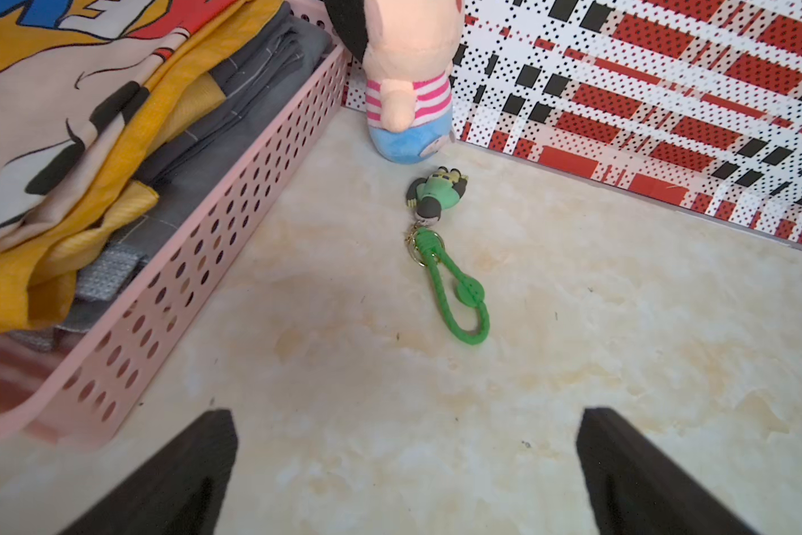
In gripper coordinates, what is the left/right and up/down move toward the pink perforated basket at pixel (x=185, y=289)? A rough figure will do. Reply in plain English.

Aligning the claw with the pink perforated basket at pixel (x=185, y=289) in the gripper's own frame takes 12 centimeters left and 4 centimeters down.

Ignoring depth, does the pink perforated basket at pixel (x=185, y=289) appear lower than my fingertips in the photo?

No.

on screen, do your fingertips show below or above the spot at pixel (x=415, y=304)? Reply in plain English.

The fingertips appear below the spot at pixel (x=415, y=304) in the shot.

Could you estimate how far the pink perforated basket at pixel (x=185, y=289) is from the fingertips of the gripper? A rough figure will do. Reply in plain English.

Measured from the fingertips, the pink perforated basket at pixel (x=185, y=289) is 17 centimeters away.

